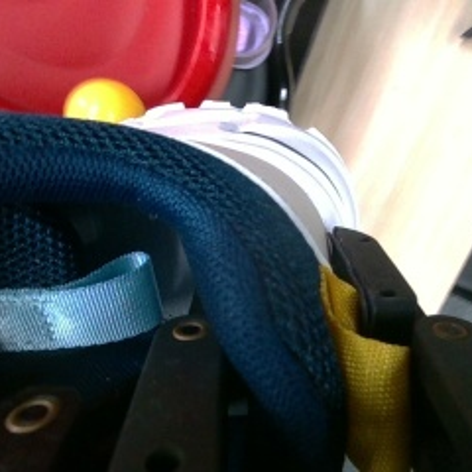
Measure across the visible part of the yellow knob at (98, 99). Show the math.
Real size ≈ 2.9 cm
Opposite edges: (66, 95), (144, 105)
Size in pixels = √((144 − 66)² + (105 − 95)²) = 79 px
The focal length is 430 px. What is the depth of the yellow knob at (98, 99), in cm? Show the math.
Depth = focal length × real size ÷ size in pixels = 430 × 2.9 ÷ 79 = 15.8 cm
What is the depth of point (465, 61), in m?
0.446
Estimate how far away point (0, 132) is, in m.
0.075
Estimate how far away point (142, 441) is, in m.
0.052
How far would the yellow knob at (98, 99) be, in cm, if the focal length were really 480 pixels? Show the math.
Depth = focal length × real size ÷ size in pixels = 480 × 2.9 ÷ 79 = 17.6 cm
